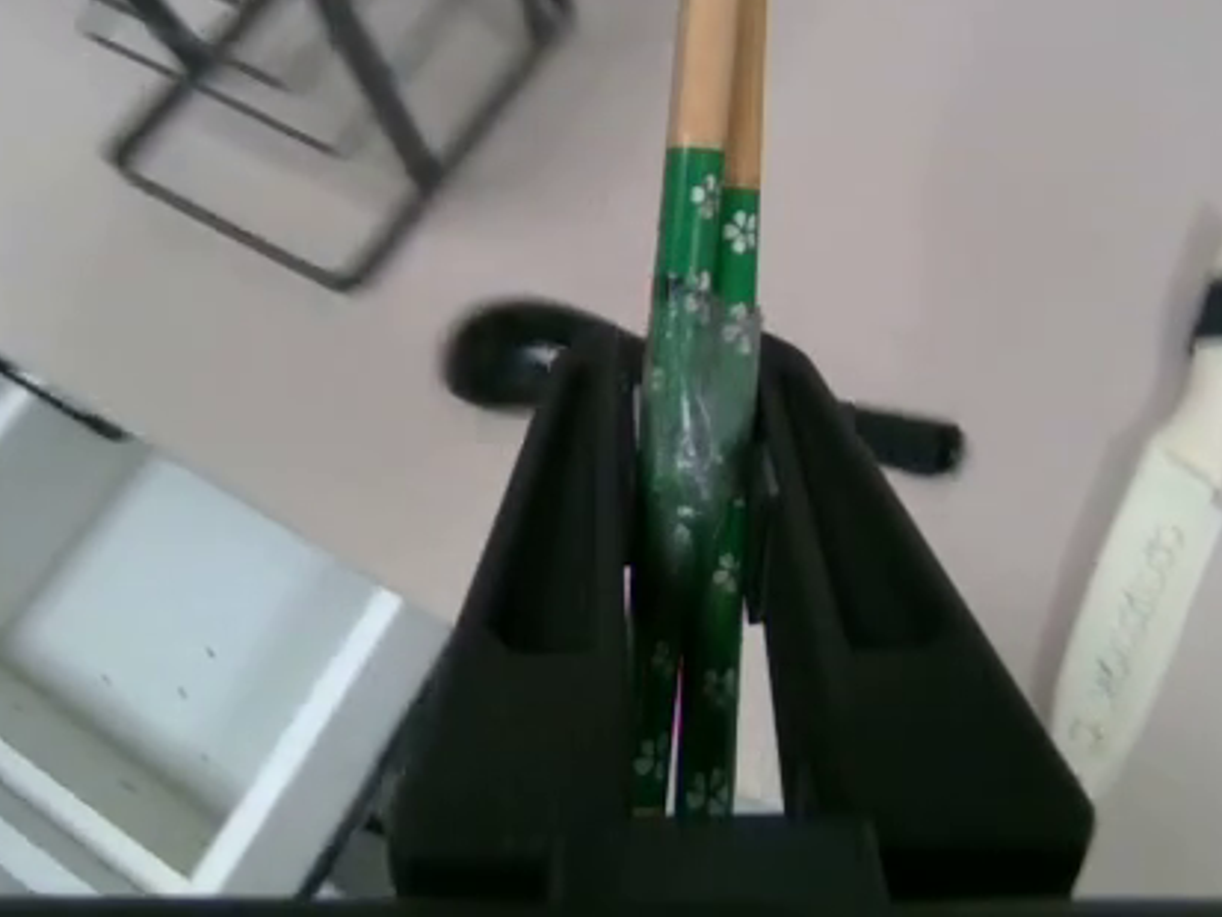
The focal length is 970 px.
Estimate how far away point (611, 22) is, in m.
0.389
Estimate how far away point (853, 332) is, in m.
0.323
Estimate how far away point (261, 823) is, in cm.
52.9
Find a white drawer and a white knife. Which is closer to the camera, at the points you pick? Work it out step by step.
White drawer: pixel (90, 655), depth ≈ 71.0 cm
White knife: pixel (1155, 557), depth ≈ 27.6 cm
Depths: 27.6 < 71.0
Closer: white knife
